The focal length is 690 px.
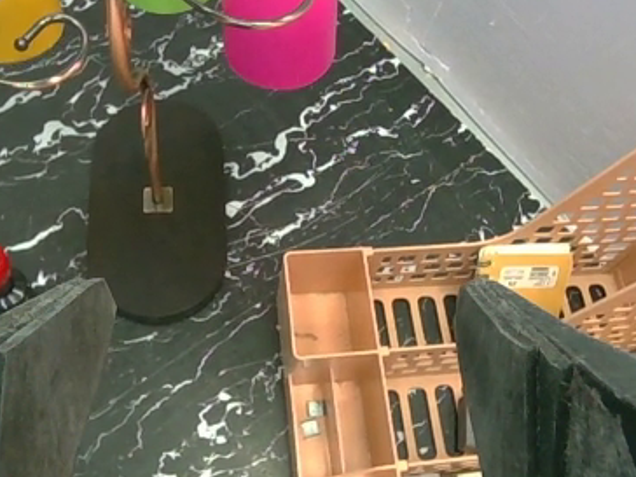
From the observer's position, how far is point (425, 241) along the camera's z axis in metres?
0.65

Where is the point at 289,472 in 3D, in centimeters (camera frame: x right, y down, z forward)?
(-2.3, 18.3, 54.3)

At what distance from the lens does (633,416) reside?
3.00 inches

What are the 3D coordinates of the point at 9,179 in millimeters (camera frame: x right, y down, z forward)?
(-281, -54, 621)

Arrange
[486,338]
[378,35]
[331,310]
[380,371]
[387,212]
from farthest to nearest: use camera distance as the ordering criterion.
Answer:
[378,35], [387,212], [331,310], [380,371], [486,338]

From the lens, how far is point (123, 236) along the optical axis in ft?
1.94

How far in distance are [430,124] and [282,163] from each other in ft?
0.54

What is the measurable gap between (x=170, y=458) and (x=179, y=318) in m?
0.11

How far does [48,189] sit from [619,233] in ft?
1.64

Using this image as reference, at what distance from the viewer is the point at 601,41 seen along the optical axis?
569mm

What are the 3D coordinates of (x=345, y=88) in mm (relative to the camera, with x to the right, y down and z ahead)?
(28, -157, 715)

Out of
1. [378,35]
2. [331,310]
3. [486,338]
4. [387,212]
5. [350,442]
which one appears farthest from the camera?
[378,35]

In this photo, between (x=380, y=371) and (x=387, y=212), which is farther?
(x=387, y=212)

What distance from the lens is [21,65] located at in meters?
0.68

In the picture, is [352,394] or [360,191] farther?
[360,191]

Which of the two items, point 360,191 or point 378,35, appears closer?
point 360,191

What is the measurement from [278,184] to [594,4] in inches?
12.43

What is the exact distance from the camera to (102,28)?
70.9 centimetres

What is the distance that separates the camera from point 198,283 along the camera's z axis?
22.83 inches

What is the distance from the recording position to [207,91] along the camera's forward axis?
0.69 metres

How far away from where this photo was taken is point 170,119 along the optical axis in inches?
25.65

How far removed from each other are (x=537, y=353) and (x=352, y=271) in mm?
461

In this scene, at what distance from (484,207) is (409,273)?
13.2 cm
